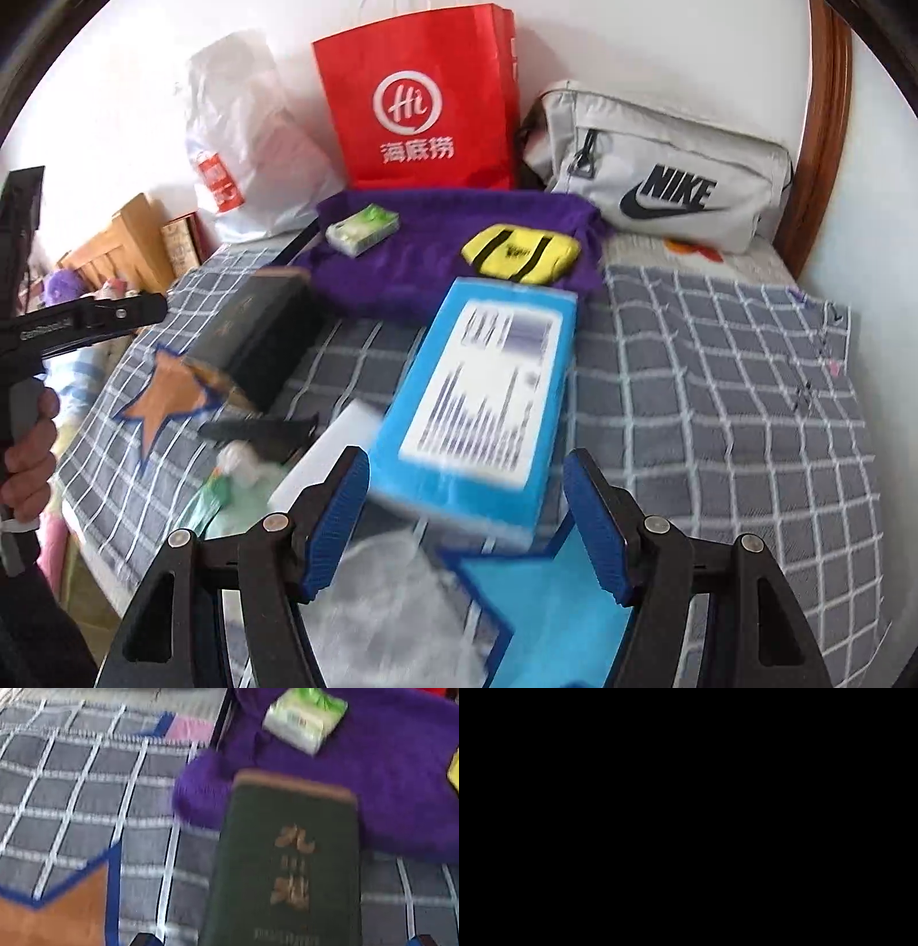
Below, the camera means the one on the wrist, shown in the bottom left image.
Can you see whether the checked bedspread at <20, 802> or the purple towel at <394, 770> is farther from the camera? Answer: the purple towel
From where this photo was taken, how far away is the dark green box at <288, 886>? Answer: It's about 7.7 inches away.
Would you mind estimating how wide the small green tissue pack at <305, 713> is? Answer: Something like 2.3 inches.
